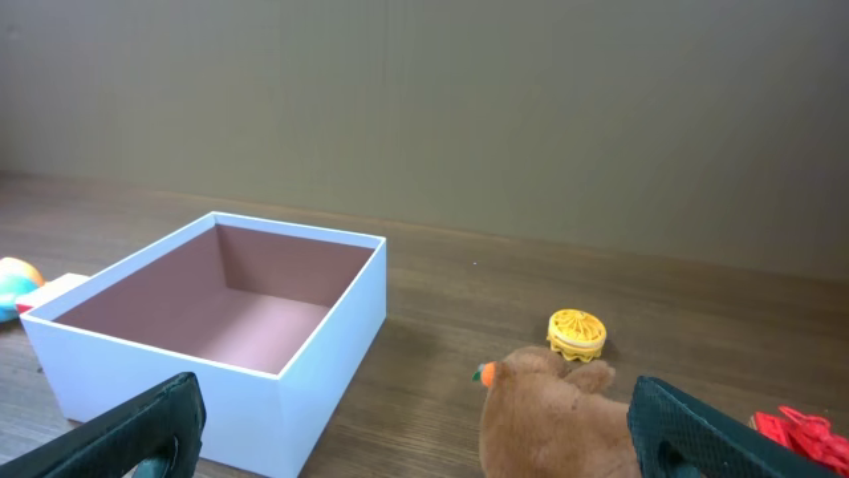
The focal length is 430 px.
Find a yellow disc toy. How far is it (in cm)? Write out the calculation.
Position in the image: (576, 333)
Opposite edges: (548, 328), (603, 342)
Apparent size = sqrt((603 - 548)^2 + (342 - 328)^2) = 57 px
True size ≈ 4.8 cm
Depth = focal length * true size / apparent size = 430 * 4.8 / 57 = 36.2 cm
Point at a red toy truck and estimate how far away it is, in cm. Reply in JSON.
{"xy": [796, 432], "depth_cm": 31.8}
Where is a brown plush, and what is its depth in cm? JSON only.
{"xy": [564, 418], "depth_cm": 23.5}
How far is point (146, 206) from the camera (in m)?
0.69
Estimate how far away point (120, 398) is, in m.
0.28
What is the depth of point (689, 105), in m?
0.51
